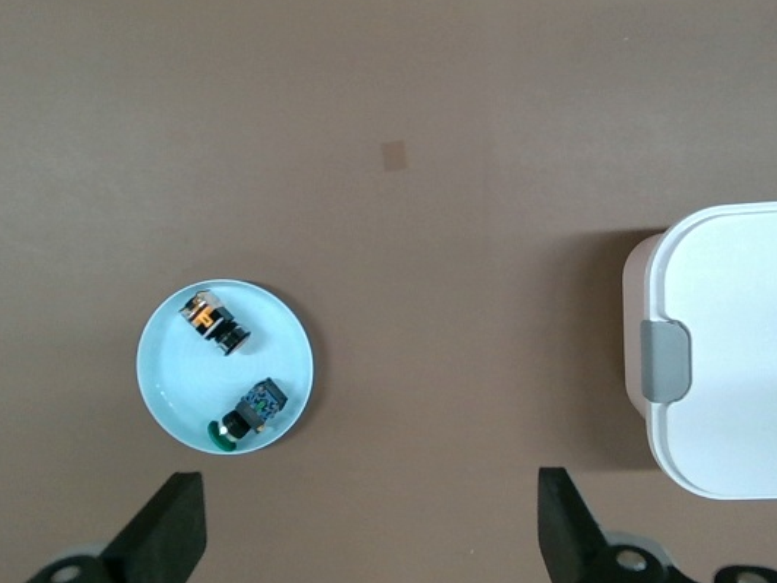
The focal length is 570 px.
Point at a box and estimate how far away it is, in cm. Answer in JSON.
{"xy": [763, 348], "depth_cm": 44.2}
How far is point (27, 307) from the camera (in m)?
0.612
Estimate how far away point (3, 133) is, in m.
0.601
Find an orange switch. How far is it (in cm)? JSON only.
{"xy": [213, 322], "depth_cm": 57.0}
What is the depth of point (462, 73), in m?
0.586
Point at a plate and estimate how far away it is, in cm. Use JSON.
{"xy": [171, 379], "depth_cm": 61.1}
